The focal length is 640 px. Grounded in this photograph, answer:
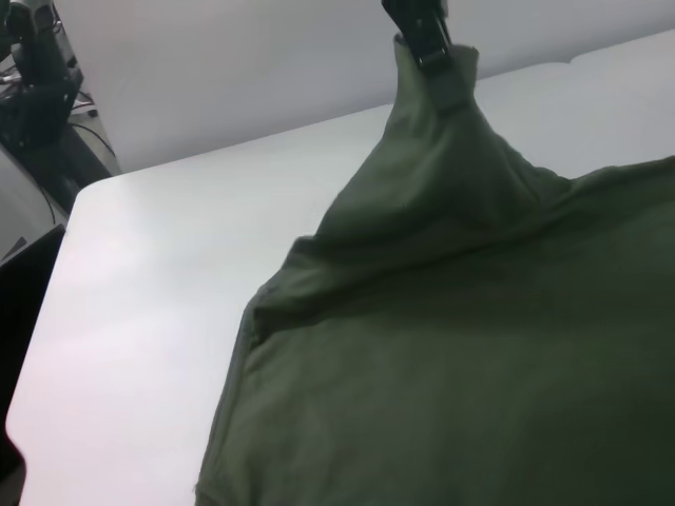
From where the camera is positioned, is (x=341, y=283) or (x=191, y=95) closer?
(x=341, y=283)

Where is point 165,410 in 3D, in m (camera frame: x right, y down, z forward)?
(-0.111, 0.097, 0.400)

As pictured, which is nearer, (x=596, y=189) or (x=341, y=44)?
(x=596, y=189)

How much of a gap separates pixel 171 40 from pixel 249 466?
54.0cm

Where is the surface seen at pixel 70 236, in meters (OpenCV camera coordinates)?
(-0.273, -0.018, 0.644)

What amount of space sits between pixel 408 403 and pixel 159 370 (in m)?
0.180

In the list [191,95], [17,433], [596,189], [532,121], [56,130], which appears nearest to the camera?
[17,433]

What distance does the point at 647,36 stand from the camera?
2.703ft

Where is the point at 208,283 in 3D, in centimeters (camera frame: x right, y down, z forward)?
(-10.9, 2.3, 51.8)

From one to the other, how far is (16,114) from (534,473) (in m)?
1.575

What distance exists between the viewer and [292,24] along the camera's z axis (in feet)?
2.421

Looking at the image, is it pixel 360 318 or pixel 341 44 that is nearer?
pixel 360 318

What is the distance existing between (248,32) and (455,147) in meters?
0.407

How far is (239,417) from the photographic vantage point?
14.65 inches

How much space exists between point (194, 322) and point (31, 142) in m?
1.376

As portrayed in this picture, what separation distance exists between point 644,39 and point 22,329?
77.6cm

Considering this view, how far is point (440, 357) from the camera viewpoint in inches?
14.86

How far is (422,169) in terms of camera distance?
0.427m

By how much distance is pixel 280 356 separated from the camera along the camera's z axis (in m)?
0.414

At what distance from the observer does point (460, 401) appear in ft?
1.143

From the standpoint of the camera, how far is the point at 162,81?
744 millimetres

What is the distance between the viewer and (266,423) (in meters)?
0.365

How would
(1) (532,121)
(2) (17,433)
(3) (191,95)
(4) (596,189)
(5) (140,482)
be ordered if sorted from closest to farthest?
(5) (140,482)
(2) (17,433)
(4) (596,189)
(1) (532,121)
(3) (191,95)
